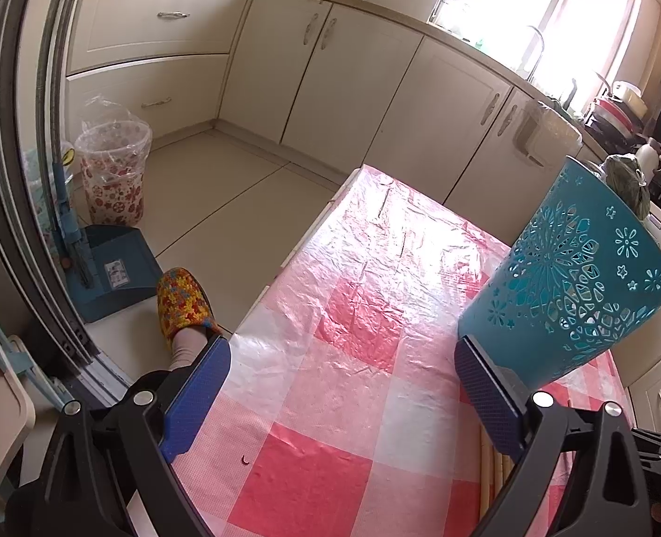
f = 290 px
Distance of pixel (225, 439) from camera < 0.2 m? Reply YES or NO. YES
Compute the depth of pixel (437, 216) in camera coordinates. Around 0.342 m.
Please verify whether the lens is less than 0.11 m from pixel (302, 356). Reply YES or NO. NO
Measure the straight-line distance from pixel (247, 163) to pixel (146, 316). Best guess: 0.789 m.
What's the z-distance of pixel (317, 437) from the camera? It's 0.125 m away.
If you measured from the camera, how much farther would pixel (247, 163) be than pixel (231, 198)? By about 0.182 m.
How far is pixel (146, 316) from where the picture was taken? I'd say 0.552 m.
